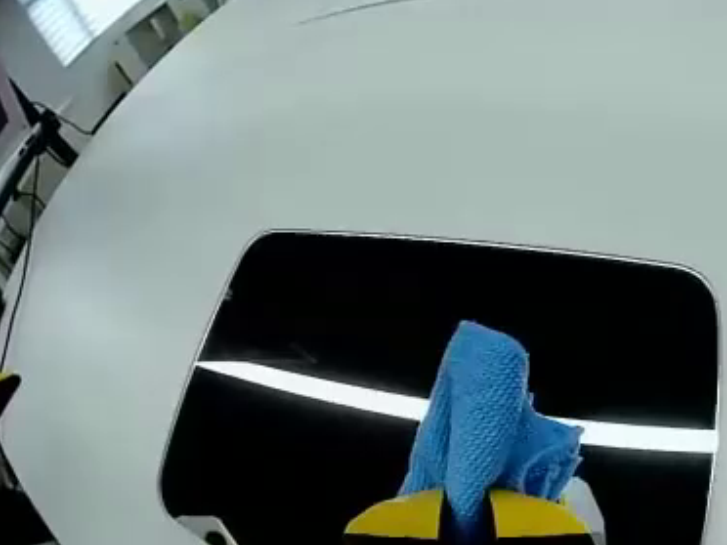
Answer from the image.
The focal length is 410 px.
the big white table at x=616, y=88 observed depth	204mm
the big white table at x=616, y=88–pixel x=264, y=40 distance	446mm
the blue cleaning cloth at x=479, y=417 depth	103mm
